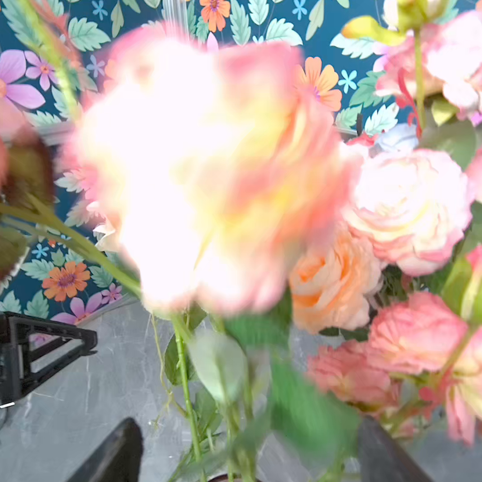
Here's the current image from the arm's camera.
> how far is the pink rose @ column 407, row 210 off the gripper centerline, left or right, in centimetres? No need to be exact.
right 10
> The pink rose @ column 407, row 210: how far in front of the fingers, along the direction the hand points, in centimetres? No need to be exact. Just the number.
11
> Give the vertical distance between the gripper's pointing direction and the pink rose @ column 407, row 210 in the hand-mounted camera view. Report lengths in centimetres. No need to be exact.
up 3
